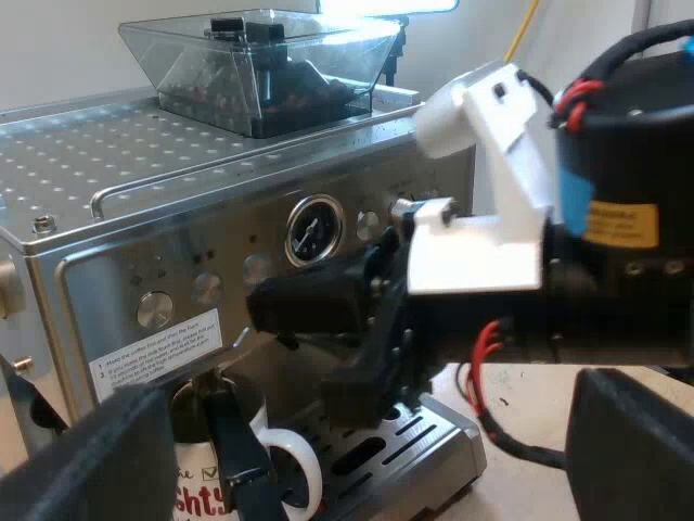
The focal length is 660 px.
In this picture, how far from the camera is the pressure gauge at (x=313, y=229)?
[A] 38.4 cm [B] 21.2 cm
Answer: A
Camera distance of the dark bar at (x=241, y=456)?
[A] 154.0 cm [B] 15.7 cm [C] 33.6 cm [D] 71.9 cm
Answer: C
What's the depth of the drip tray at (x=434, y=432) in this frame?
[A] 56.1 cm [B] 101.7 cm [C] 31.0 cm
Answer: A
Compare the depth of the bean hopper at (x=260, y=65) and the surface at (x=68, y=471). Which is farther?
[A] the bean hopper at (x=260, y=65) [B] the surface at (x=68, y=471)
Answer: A
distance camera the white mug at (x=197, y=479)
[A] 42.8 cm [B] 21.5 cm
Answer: A
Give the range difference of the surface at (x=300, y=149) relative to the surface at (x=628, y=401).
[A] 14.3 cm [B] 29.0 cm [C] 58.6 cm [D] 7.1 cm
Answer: B
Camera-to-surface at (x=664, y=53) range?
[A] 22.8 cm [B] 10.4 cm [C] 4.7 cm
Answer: A
